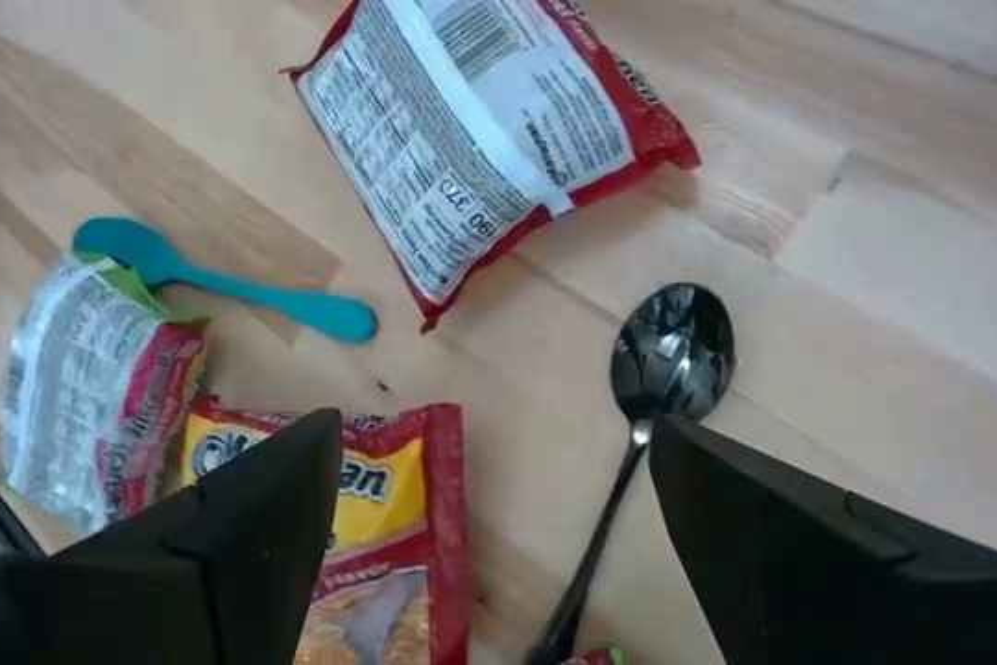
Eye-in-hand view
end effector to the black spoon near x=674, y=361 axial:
9 centimetres
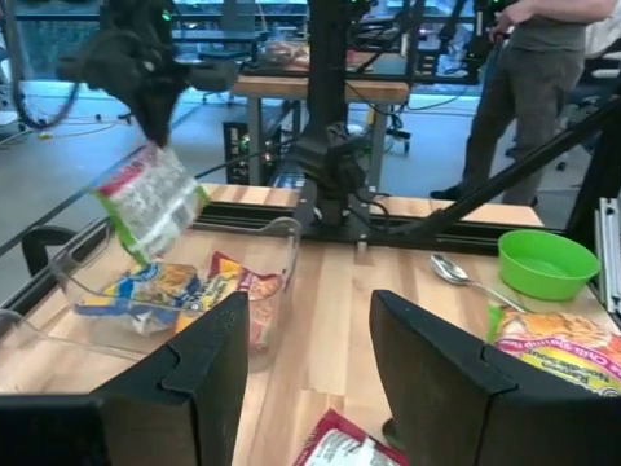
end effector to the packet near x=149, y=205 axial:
33 centimetres
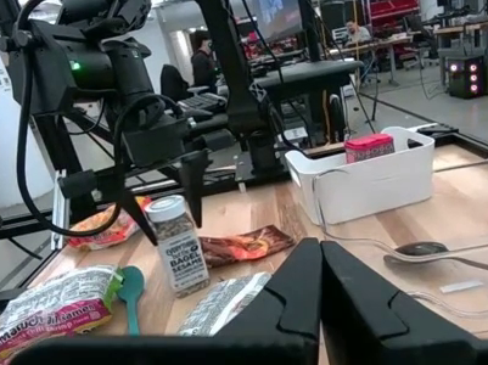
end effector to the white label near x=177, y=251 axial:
28 centimetres
